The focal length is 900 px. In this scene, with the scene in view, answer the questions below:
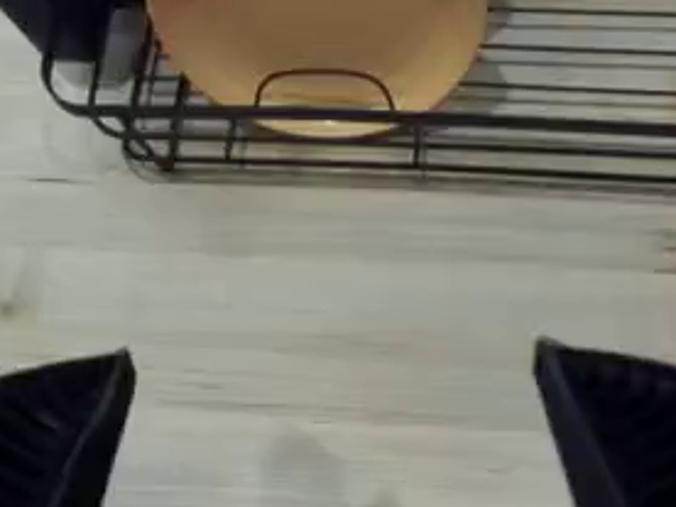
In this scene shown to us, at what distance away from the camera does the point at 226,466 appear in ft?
1.554

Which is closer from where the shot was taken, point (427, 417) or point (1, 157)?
point (427, 417)

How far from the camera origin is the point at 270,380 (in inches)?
19.27

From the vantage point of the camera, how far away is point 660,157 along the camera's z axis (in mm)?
518

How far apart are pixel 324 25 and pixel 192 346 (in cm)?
19.2

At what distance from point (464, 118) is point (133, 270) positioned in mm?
209

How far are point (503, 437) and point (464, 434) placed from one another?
2.0cm

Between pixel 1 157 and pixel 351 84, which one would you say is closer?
pixel 351 84

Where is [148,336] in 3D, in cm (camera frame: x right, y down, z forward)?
(-10.8, 4.8, 50.6)

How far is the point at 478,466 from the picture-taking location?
46.2 centimetres

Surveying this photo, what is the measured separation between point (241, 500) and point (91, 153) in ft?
0.774

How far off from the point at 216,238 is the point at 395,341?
0.122 meters

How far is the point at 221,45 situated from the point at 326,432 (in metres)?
0.222

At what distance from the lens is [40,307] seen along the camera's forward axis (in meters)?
0.519

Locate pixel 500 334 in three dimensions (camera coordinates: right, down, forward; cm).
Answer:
(8.9, 4.4, 48.9)

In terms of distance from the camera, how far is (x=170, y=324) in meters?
0.507

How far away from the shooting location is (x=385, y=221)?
52.0 centimetres

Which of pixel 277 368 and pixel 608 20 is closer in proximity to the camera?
pixel 277 368

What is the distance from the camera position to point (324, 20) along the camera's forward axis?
490 millimetres

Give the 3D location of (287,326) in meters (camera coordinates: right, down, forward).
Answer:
(-0.028, 0.041, 0.501)

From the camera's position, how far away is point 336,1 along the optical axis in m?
0.481
